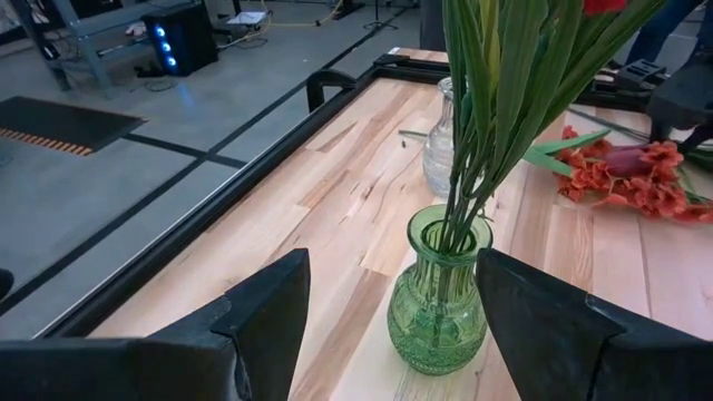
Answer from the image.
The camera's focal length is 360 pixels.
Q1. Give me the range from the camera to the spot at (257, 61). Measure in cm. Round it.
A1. 328

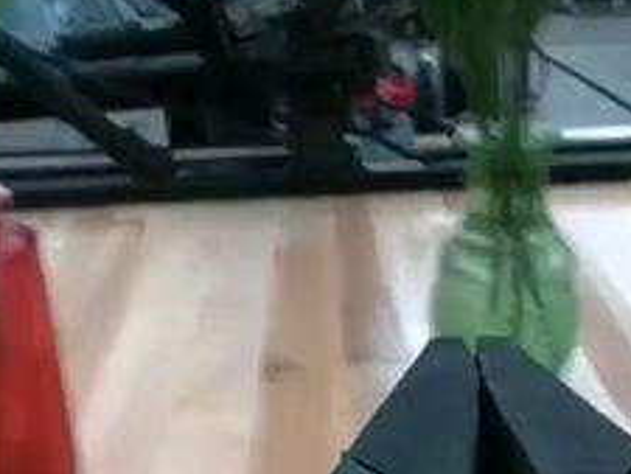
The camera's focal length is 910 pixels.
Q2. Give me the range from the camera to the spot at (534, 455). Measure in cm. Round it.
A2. 7

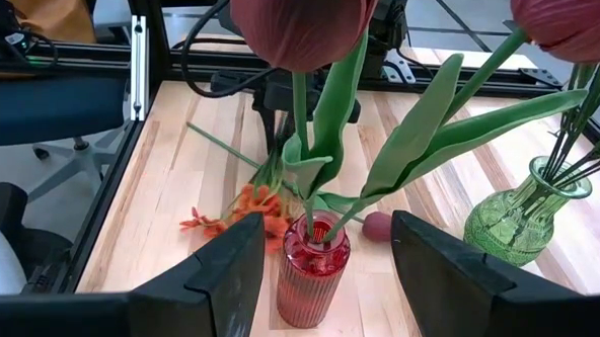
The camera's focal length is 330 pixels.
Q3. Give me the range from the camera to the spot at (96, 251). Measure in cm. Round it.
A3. 34

